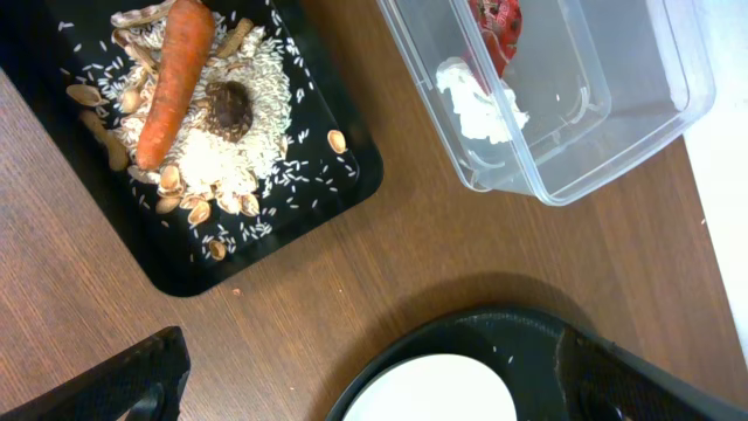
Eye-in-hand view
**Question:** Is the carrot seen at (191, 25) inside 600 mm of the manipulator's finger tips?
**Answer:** yes

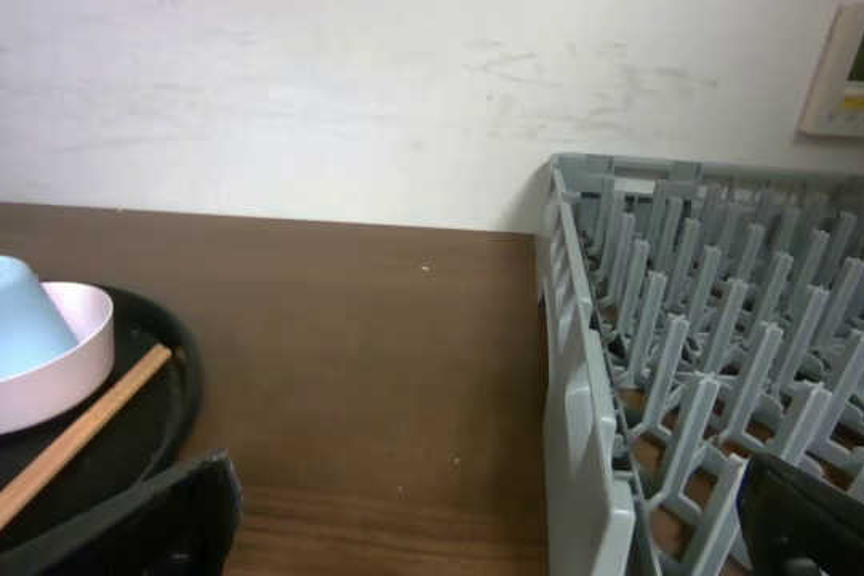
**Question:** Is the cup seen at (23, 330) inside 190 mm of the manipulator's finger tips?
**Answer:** no

